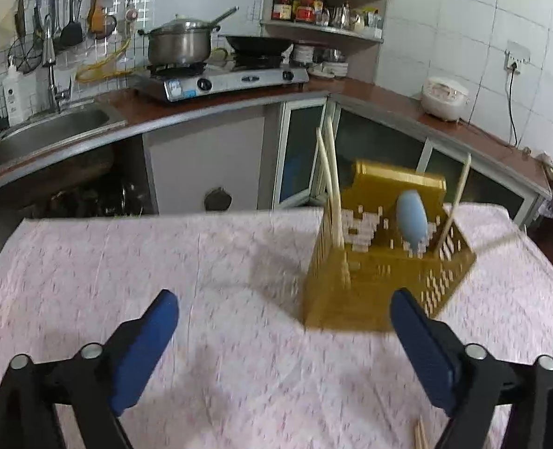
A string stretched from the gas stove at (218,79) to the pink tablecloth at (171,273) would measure 79.3 cm.
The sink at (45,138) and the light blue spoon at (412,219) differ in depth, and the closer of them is the light blue spoon.
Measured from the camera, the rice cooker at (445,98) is 105.4 cm away.
